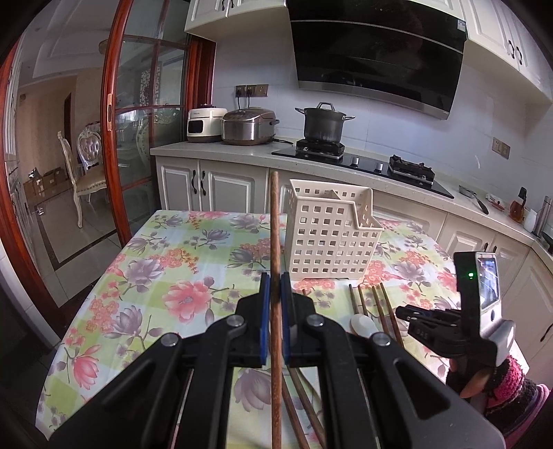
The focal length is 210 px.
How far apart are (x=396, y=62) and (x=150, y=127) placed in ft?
5.069

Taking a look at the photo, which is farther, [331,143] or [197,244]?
[331,143]

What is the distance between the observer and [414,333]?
0.171m

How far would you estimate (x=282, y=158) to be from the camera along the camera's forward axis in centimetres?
83.0

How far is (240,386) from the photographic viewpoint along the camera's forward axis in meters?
0.186

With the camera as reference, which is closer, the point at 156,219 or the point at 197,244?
the point at 197,244

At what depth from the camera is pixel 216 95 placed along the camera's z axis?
138.1 cm

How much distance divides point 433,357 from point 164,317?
15.54 inches

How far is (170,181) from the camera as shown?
44.29 inches

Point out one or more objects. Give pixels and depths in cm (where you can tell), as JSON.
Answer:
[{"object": "spoon", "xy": [361, 325], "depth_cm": 26.0}, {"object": "glass sliding door", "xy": [145, 138]}, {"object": "chopsticks", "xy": [378, 304], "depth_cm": 30.2}, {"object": "counter", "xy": [242, 152], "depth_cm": 91.4}, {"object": "brown wooden chopstick", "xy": [275, 224], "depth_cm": 16.2}, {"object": "white perforated basket", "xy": [330, 236], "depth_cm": 30.9}]

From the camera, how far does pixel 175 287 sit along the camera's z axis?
30.9 cm

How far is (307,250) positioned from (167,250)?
0.905 ft

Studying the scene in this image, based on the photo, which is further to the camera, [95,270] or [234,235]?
[95,270]

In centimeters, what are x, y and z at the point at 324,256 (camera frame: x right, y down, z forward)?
(7.6, 4.5, 32.7)

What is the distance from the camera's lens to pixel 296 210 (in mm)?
288

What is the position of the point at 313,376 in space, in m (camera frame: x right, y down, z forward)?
(0.043, 0.169, 0.196)

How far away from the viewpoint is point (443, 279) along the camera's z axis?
0.360 meters

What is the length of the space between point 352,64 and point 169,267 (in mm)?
1202
